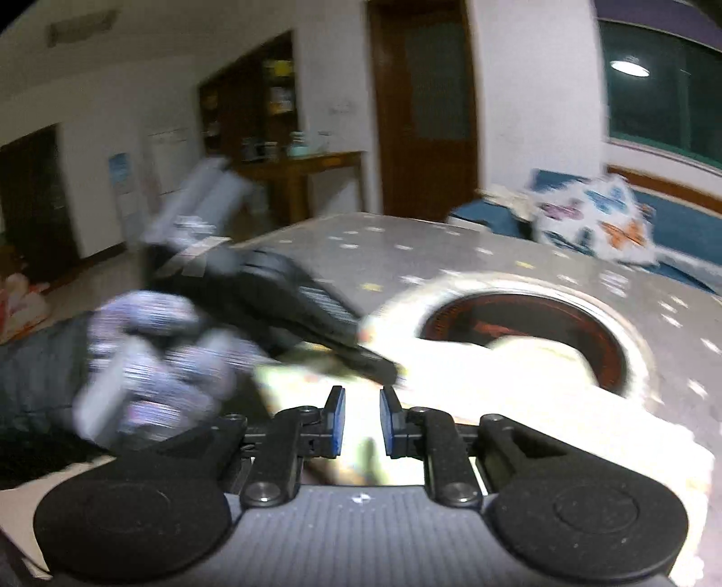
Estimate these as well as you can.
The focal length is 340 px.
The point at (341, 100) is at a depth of 2.36 metres.
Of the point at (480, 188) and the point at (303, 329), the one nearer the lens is the point at (303, 329).
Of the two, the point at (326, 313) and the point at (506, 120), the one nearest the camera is the point at (326, 313).
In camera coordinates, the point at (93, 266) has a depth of 3.26 metres.
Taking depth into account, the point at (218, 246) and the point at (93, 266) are 4.58 metres apart.
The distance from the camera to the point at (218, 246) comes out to 0.17 metres.
